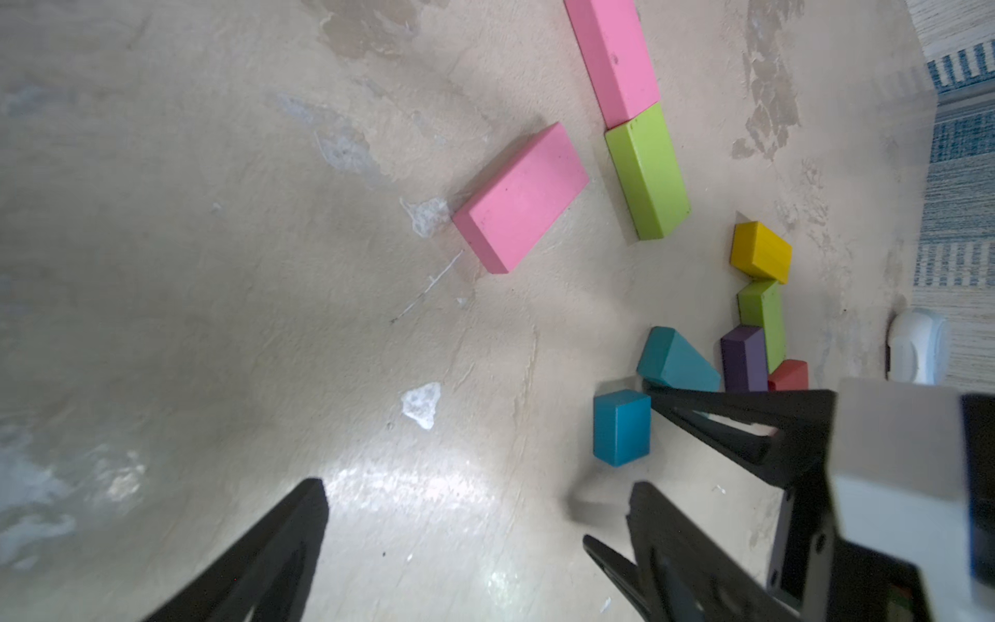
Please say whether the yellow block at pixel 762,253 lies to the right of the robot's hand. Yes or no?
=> Yes
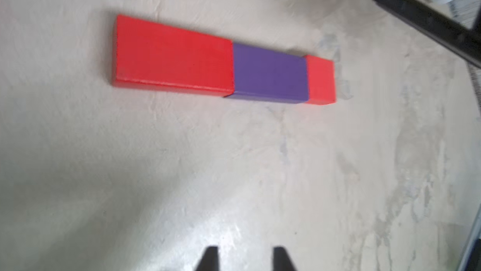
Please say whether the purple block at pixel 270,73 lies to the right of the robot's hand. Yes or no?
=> Yes
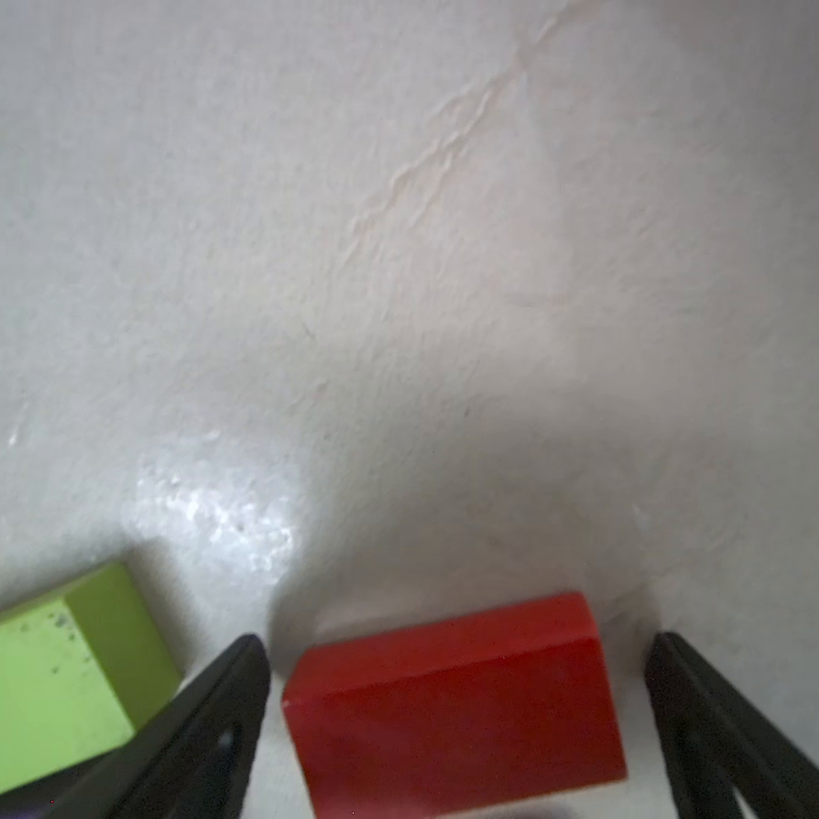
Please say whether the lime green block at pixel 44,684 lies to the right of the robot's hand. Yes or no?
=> No
